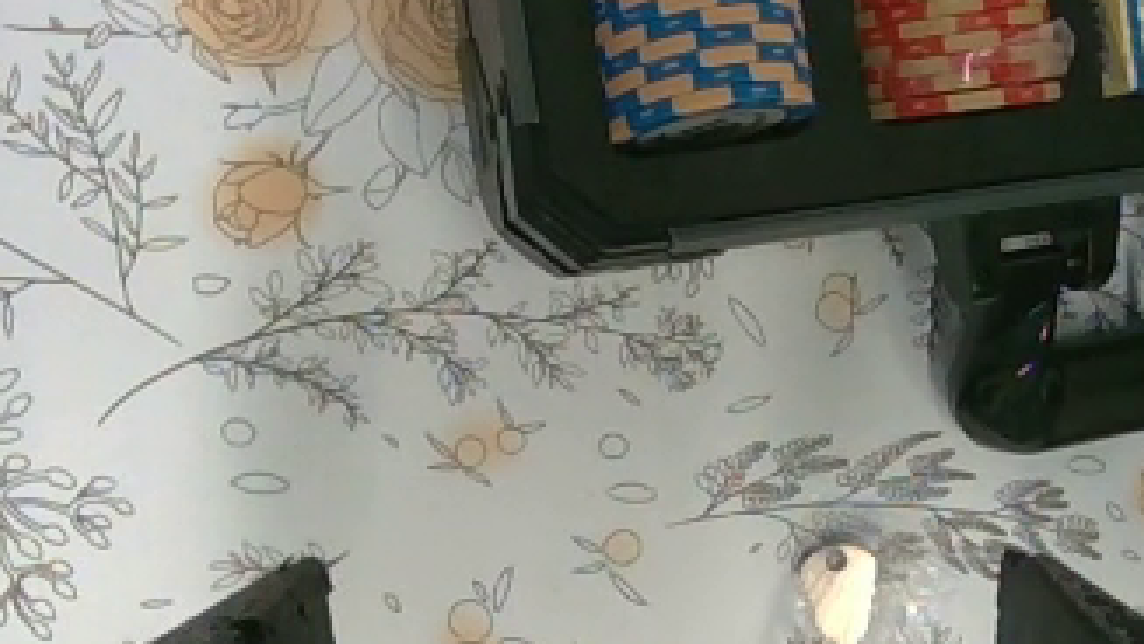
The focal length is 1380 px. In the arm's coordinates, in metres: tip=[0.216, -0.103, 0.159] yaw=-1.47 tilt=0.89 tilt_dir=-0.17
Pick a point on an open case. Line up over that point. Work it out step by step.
Open case: pixel (558, 222)
Spot straight below the gripper: (447, 498)
Gap right in the image: about 0.011 m
Gap up in the image: about 0.053 m
Image right, in the arm's axes = (cos(yaw), sin(yaw)) = (cos(-1.47), sin(-1.47)) = (0.101, -0.995)
Image up, in the arm's axes = (-sin(yaw), cos(yaw)) = (0.995, 0.101)
Move = gap right * image right + gap up * image up = 0.011 * (0.101, -0.995) + 0.053 * (0.995, 0.101) = (0.054, -0.006) m
Goal = tip + move = (0.216, -0.103) + (0.054, -0.006) = (0.270, -0.109) m
Distance to move = sqrt(0.054^2 + (-0.006)^2) = 0.054 m
Lined up before the move (within 0.02 m)? 0.054 >= 0.02, so no
